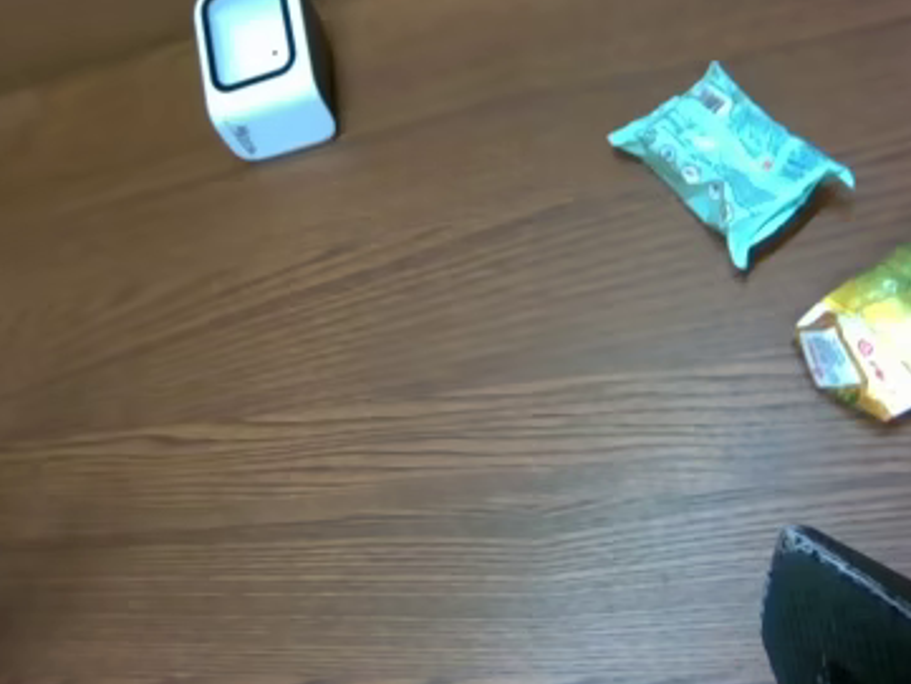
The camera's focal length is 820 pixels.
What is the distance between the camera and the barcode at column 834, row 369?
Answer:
0.416 m.
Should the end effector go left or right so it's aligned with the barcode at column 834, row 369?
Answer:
Right.
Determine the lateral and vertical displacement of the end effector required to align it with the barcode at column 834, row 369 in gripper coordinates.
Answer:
0.238 m right / 0.149 m down.
